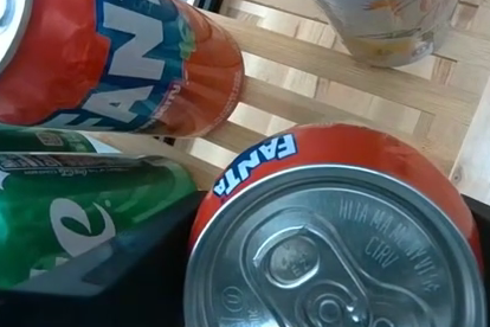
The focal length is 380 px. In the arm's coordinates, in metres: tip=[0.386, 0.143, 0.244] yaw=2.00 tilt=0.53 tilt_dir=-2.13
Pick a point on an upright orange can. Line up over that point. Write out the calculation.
Upright orange can: pixel (339, 235)
Where the gripper would land: (328, 208)
Error right in the image ≈ 0.010 m
Error up in the image ≈ -0.001 m
Image right, in the arm's axes = (cos(yaw), sin(yaw)) = (cos(2.00), sin(2.00)) = (-0.416, 0.909)
Image up, in the arm's axes = (-sin(yaw), cos(yaw)) = (-0.909, -0.416)
Move = error right × image right + error up × image up = 0.010 × (-0.416, 0.909) + (-0.001) × (-0.909, -0.416) = (-0.003, 0.010) m
Target = tip + move = (0.386, 0.143) + (-0.003, 0.010) = (0.383, 0.153) m
Length of the move = √((-0.003)² + 0.010²) = 0.010 m
Lined up before the move (within 0.02 m)? 0.010 < 0.02, so yes
